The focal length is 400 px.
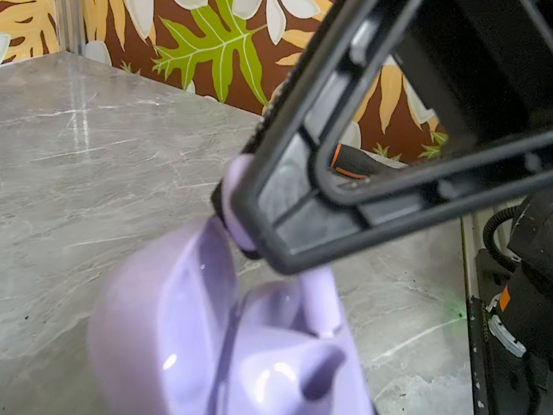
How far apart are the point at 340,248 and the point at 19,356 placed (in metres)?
0.299

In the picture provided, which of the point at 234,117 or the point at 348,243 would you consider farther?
the point at 234,117

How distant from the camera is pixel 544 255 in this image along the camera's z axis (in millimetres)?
285

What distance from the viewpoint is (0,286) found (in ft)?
1.064

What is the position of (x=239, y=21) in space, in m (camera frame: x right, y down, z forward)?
(-0.060, -0.285, 0.623)

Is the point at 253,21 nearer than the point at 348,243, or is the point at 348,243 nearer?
the point at 348,243

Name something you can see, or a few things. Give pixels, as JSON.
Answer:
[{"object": "lavender earbud", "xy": [321, 300]}]

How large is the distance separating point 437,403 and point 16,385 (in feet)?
0.941

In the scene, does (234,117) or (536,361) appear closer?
(536,361)

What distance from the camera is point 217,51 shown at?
2.184ft

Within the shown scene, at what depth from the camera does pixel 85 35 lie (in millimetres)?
759

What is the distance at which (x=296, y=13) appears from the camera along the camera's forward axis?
22.86 inches

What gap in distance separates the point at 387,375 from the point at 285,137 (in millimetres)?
299

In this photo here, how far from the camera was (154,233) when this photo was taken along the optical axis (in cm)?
39.4

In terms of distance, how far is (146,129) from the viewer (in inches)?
21.33

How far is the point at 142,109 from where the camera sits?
58.4cm

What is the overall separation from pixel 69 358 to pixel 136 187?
195 mm

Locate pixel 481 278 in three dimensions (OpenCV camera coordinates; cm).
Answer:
(20.8, 6.5, 40.8)
